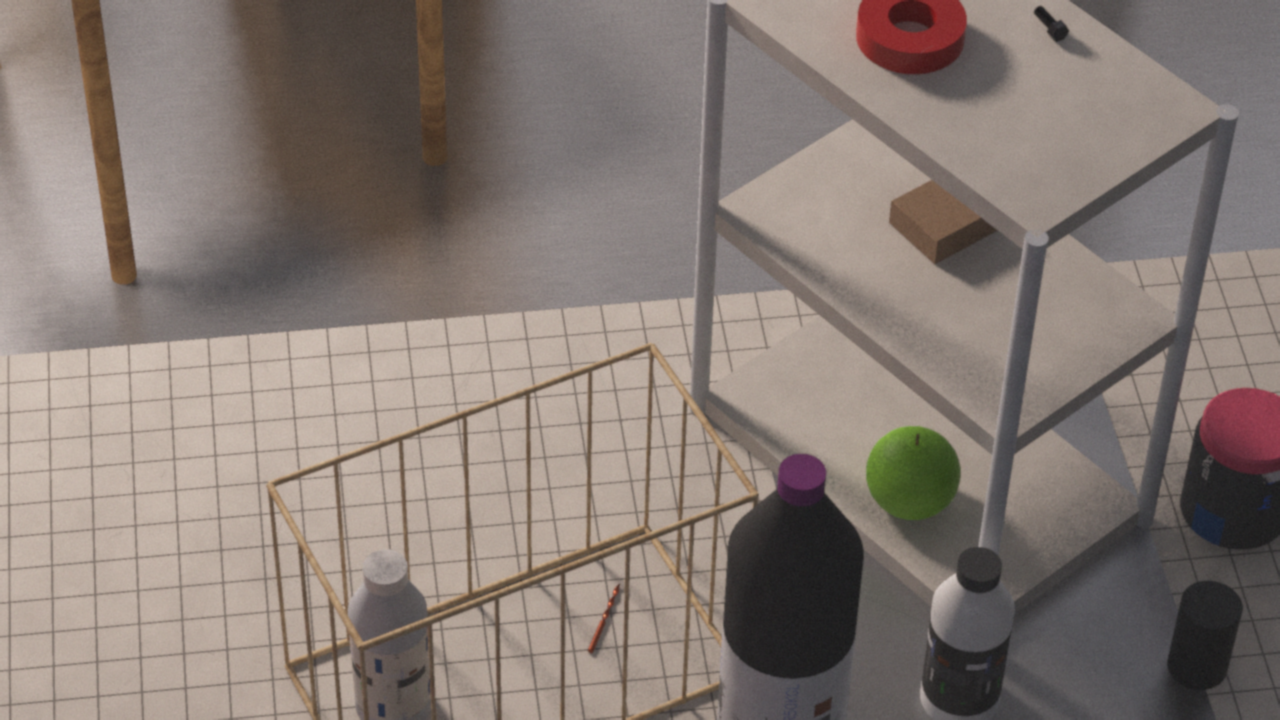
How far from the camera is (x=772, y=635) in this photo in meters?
2.098

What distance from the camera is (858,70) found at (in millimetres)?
2140

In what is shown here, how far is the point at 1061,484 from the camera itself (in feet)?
7.951

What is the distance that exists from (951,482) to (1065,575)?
0.111 meters

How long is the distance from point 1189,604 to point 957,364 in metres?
0.241

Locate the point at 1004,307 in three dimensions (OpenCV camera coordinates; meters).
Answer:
(0.253, -0.036, 2.271)

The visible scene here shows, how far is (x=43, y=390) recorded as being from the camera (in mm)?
2493

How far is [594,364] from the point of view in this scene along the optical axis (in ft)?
7.372

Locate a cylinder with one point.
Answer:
(1204, 635)

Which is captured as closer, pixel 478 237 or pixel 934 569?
pixel 934 569

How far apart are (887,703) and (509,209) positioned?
1.418 m

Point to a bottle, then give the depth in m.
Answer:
[790, 603], 2.070 m

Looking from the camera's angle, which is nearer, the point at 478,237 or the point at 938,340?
the point at 938,340

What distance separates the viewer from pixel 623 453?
2461 mm

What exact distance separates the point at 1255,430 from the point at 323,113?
1623 mm

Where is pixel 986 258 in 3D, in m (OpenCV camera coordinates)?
(0.244, -0.072, 2.303)

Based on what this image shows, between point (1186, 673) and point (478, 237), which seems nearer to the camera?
point (1186, 673)

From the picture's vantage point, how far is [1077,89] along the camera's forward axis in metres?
2.132

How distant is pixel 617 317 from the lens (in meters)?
2.556
